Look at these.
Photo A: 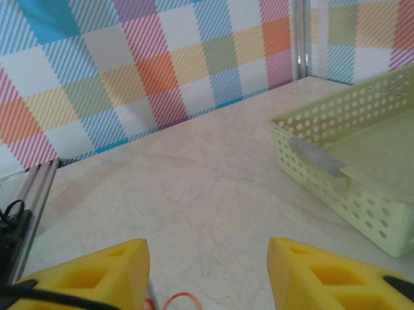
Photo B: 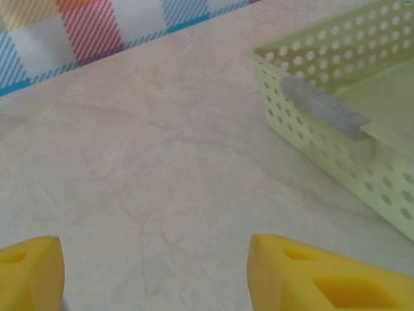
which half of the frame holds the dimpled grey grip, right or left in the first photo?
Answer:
right
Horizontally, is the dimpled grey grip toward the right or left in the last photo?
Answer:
right
